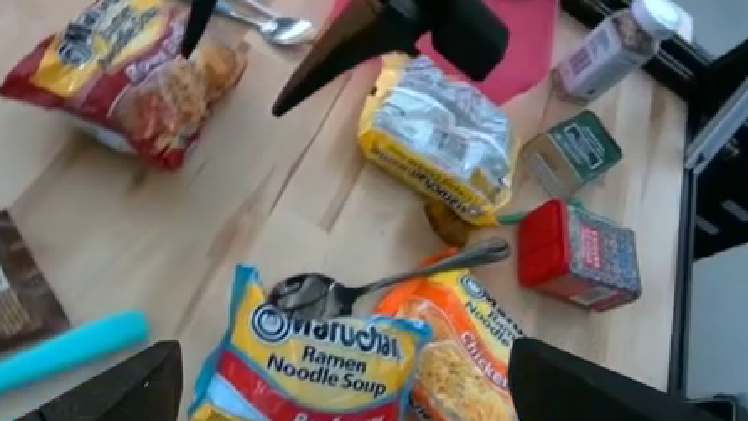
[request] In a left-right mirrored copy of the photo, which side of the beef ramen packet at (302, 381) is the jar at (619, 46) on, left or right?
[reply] left
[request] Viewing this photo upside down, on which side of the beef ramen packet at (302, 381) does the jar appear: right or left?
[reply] left
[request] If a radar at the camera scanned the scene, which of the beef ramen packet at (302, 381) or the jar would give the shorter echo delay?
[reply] the beef ramen packet
